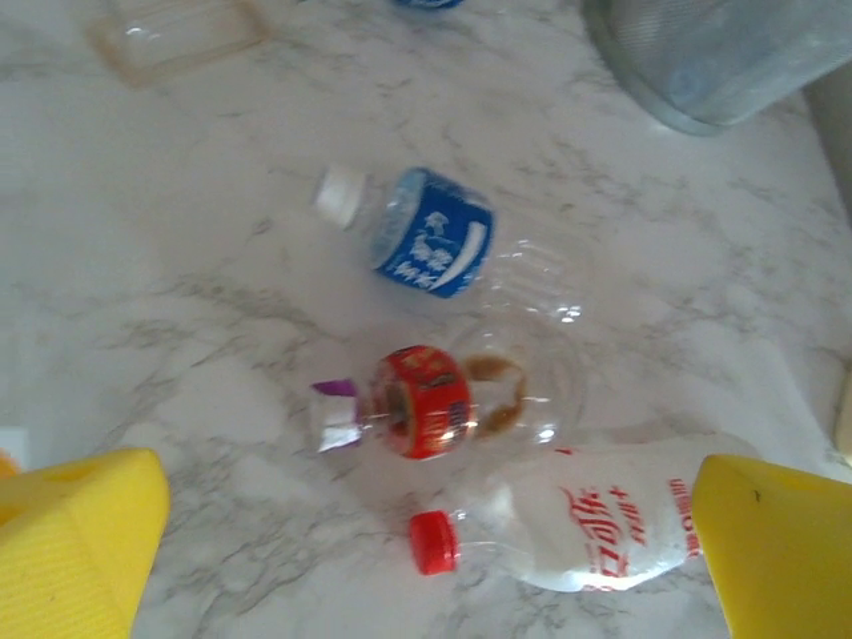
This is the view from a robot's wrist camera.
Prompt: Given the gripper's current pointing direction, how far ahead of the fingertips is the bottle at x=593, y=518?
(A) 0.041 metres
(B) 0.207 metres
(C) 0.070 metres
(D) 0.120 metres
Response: D

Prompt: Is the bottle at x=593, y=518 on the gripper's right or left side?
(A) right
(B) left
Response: A

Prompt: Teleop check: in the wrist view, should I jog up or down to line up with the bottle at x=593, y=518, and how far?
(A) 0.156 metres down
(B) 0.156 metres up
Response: A

